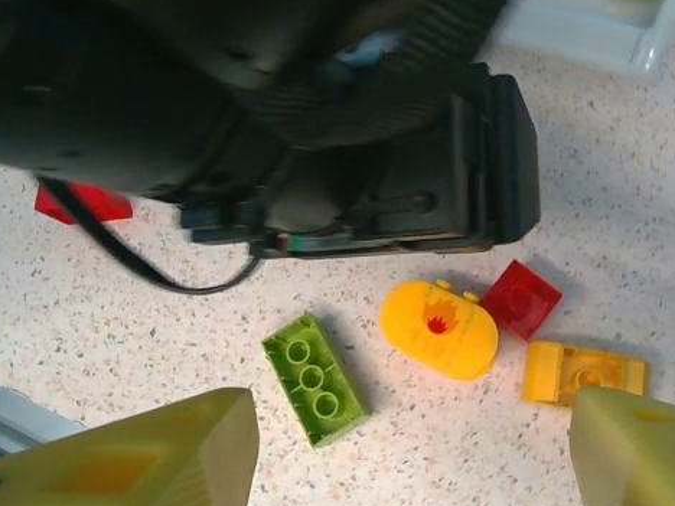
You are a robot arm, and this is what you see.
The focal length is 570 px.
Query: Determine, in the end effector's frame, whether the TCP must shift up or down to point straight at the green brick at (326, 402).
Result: down
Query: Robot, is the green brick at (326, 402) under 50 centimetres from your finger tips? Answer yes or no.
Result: yes
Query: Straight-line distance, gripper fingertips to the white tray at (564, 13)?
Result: 29.3 centimetres
